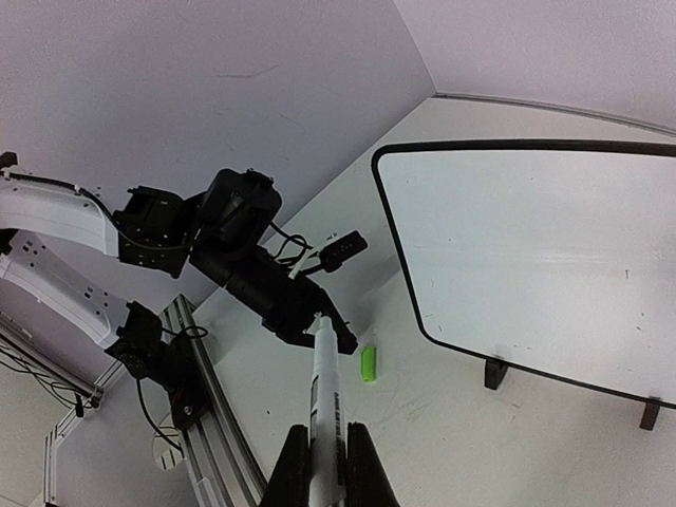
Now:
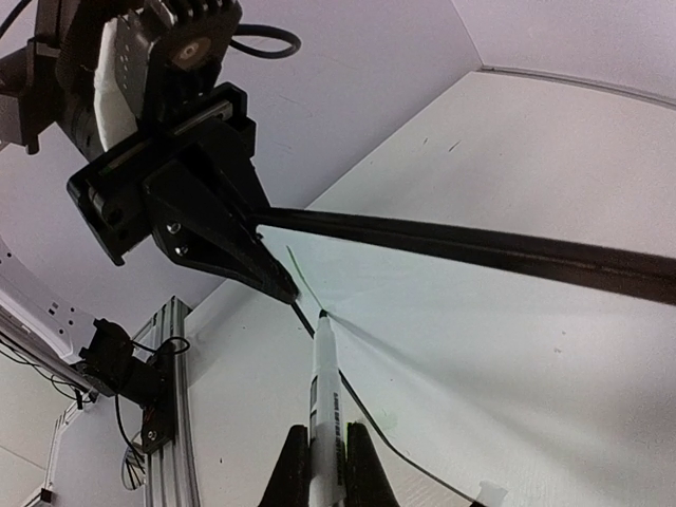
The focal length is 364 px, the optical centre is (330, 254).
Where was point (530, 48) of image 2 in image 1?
[477, 78]
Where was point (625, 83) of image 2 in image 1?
[552, 102]
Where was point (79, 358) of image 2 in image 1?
[117, 337]
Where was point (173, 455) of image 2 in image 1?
[215, 422]
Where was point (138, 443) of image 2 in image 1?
[168, 424]
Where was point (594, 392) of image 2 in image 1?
[554, 192]
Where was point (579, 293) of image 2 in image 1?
[541, 150]
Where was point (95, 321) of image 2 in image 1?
[127, 304]
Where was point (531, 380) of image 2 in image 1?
[531, 198]
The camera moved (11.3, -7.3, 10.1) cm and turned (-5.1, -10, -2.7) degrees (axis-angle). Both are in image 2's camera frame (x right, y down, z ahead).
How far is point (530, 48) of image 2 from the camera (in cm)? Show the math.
In image 1: (477, 78)
Lens distortion: too large to triangulate
Depth ≈ 46.7 cm
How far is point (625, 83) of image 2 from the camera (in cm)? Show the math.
In image 1: (552, 102)
Lens distortion: too large to triangulate
Depth ≈ 34.6 cm
